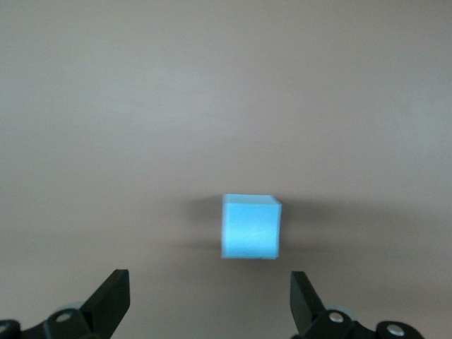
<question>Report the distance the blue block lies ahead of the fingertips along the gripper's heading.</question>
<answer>121 millimeters.</answer>
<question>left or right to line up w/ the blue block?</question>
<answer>Right.</answer>
